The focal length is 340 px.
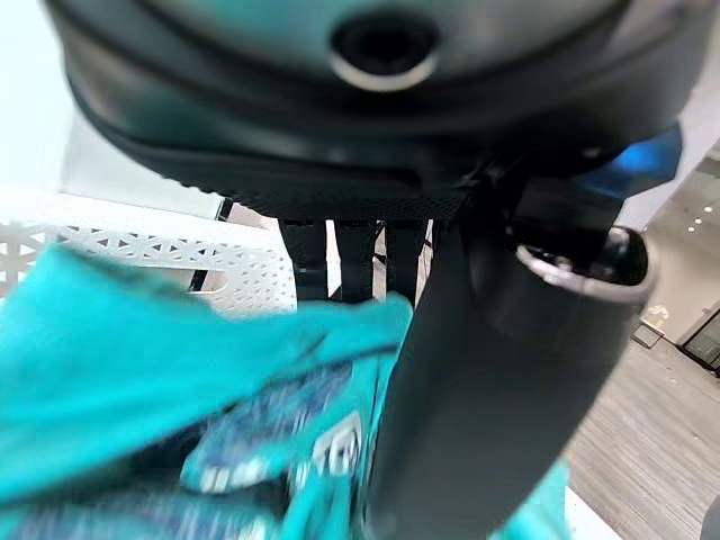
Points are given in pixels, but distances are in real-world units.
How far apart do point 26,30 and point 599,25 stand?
25.6 cm

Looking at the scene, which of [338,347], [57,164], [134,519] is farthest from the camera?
[57,164]

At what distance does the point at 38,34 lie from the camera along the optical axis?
16.3cm

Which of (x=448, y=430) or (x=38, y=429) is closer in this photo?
(x=448, y=430)

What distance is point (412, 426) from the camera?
69 millimetres

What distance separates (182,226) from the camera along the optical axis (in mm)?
221

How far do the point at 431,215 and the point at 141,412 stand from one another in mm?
107

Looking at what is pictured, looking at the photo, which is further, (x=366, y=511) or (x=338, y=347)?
(x=338, y=347)

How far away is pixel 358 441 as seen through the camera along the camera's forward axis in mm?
116

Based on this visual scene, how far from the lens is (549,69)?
0.134 ft

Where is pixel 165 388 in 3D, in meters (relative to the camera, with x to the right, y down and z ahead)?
(-0.069, 0.035, 0.112)

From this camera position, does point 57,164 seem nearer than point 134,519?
No

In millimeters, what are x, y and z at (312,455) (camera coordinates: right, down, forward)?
(-21, 56, 111)

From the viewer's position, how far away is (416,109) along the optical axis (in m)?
0.045

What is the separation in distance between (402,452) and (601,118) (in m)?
0.069

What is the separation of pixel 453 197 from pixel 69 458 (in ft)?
0.409

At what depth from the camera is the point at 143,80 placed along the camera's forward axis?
0.042 m

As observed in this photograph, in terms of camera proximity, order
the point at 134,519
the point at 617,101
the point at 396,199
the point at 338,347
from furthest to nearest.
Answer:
the point at 338,347
the point at 134,519
the point at 396,199
the point at 617,101

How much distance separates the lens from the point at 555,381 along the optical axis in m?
0.055

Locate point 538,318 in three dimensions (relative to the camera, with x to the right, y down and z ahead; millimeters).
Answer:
(24, 5, 51)

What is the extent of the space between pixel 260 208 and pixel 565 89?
61mm

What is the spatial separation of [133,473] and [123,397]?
0.022m

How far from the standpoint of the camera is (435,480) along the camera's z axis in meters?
0.072
